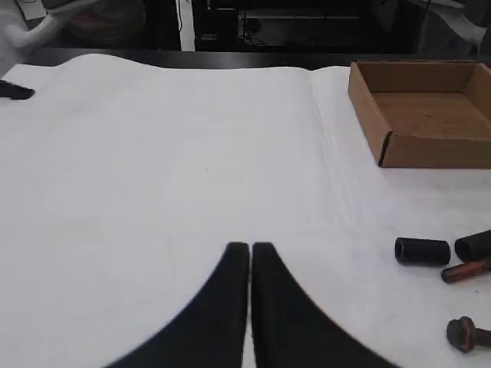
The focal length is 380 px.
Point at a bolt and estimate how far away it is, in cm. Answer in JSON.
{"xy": [464, 336], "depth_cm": 22.3}
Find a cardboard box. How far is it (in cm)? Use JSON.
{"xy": [423, 113], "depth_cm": 43.9}
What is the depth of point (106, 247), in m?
0.29
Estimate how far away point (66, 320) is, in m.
0.24
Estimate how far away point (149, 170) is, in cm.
35.8
